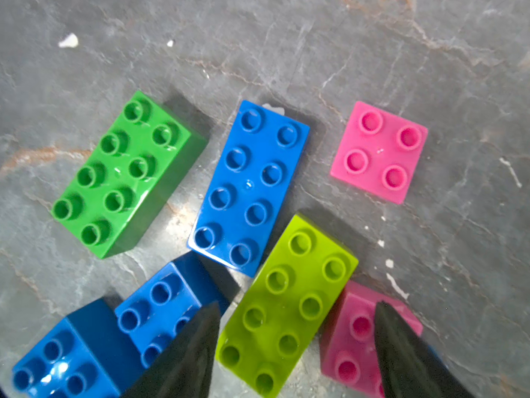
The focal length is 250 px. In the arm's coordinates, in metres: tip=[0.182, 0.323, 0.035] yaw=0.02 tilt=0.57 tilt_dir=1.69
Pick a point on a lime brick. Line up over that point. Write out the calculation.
Lime brick: at (284, 290)
Where the gripper would land: (301, 308)
Error right in the image ≈ -0.006 m
Error up in the image ≈ 0.007 m
Image right, in the arm's axes = (cos(yaw), sin(yaw)) = (cos(0.02), sin(0.02)) = (1.000, 0.020)
Image up, in the arm's axes = (-sin(yaw), cos(yaw)) = (-0.020, 1.000)
Move = error right × image right + error up × image up = -0.006 × (1.000, 0.020) + 0.007 × (-0.020, 1.000) = (-0.006, 0.007) m
Target = tip + move = (0.182, 0.323) + (-0.006, 0.007) = (0.176, 0.330) m
Distance to move = √((-0.006)² + 0.007²) = 0.009 m
Lined up to begin with (within 0.02 m)? 0.009 < 0.02, so yes
